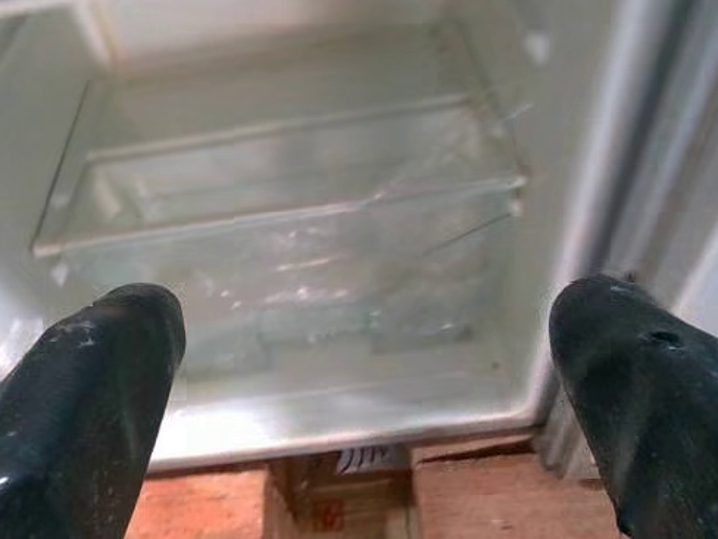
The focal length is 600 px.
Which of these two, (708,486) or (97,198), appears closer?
(708,486)

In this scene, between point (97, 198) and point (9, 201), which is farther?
point (97, 198)

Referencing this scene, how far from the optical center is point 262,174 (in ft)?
1.83

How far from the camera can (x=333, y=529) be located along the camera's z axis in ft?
2.48

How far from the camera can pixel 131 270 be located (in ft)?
1.61

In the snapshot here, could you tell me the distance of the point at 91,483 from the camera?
6.4 cm

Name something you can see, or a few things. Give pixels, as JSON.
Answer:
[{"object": "clear drawer", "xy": [286, 211]}]

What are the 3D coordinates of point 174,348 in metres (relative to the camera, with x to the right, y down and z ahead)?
(-0.030, 0.013, 0.095)

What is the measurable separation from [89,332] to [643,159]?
0.966ft

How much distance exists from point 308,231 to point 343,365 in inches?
7.57

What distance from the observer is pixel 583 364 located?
0.09m

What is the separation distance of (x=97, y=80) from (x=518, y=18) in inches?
16.85

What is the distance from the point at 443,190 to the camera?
460mm

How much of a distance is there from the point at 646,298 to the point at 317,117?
0.49m

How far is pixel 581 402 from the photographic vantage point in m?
0.09

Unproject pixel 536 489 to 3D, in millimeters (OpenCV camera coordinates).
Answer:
(168, 209, 580)

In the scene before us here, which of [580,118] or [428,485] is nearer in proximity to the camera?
[580,118]

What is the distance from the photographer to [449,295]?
57.3 cm
